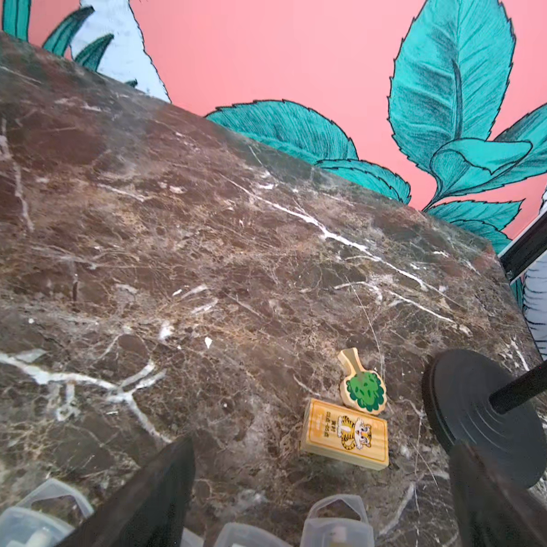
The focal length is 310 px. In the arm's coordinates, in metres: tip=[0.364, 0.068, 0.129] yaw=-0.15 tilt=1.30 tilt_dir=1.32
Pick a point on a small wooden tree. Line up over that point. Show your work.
Small wooden tree: pixel (364, 386)
Where the gripper would land: (253, 528)
Offset right in the picture ≈ 0.076 m
Offset up in the picture ≈ 0.092 m
Picture right, in the arm's axes = (cos(yaw), sin(yaw)) = (cos(-0.15), sin(-0.15)) = (0.989, -0.149)
Picture up, in the arm's axes = (-sin(yaw), cos(yaw)) = (0.149, 0.989)
Move = offset right × picture right + offset up × picture up = 0.076 × (0.989, -0.149) + 0.092 × (0.149, 0.989) = (0.089, 0.080) m
Goal = tip + move = (0.364, 0.068) + (0.089, 0.080) = (0.453, 0.148) m
Distance to move = √(0.089² + 0.080²) = 0.120 m
Lined up before the move (within 0.02 m)? 0.120 ≥ 0.02, so no
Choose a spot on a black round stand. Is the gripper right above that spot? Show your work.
Black round stand: pixel (487, 421)
Where the gripper would land: (253, 528)
Offset right in the picture ≈ 0.187 m
Offset up in the picture ≈ 0.080 m
Picture right, in the arm's axes = (cos(yaw), sin(yaw)) = (cos(-0.15), sin(-0.15)) = (0.989, -0.149)
Picture up, in the arm's axes = (-sin(yaw), cos(yaw)) = (0.149, 0.989)
Move = offset right × picture right + offset up × picture up = 0.187 × (0.989, -0.149) + 0.080 × (0.149, 0.989) = (0.197, 0.051) m
Goal = tip + move = (0.364, 0.068) + (0.197, 0.051) = (0.561, 0.119) m
Distance to move = √(0.197² + 0.051²) = 0.203 m
Lined up (within 0.02 m)? 0.203 ≥ 0.02, so no
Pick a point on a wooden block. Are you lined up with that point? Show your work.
Wooden block: pixel (344, 433)
Where the gripper would land: (253, 528)
Offset right in the picture ≈ 0.054 m
Offset up in the picture ≈ 0.053 m
Picture right, in the arm's axes = (cos(yaw), sin(yaw)) = (cos(-0.15), sin(-0.15)) = (0.989, -0.149)
Picture up, in the arm's axes = (-sin(yaw), cos(yaw)) = (0.149, 0.989)
Move = offset right × picture right + offset up × picture up = 0.054 × (0.989, -0.149) + 0.053 × (0.149, 0.989) = (0.061, 0.044) m
Goal = tip + move = (0.364, 0.068) + (0.061, 0.044) = (0.425, 0.112) m
Distance to move = √(0.061² + 0.044²) = 0.075 m
Lined up (within 0.02 m)? 0.075 ≥ 0.02, so no
